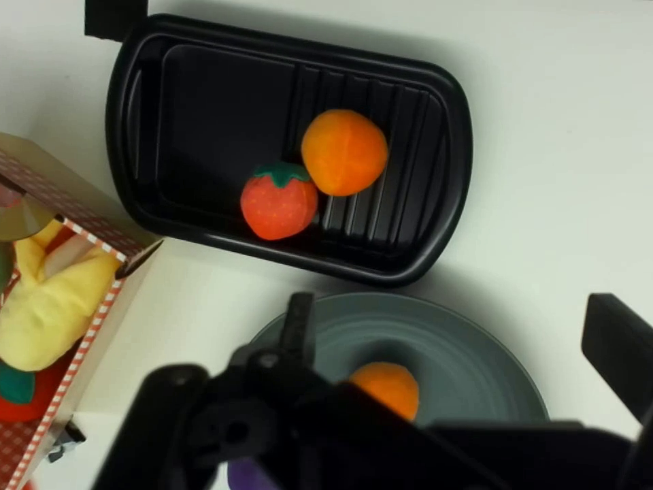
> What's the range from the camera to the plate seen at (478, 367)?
about 36.3 centimetres
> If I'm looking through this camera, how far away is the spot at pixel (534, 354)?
about 36.7 centimetres
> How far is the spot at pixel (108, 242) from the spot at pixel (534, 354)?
about 30.7 centimetres
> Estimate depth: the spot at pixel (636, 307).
about 34.1 centimetres
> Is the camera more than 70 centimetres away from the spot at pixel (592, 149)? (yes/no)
no
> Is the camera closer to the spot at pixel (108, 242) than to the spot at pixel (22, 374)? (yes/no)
yes
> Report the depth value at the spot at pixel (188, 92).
about 36.9 centimetres
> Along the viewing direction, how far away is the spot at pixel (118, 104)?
about 35.6 centimetres
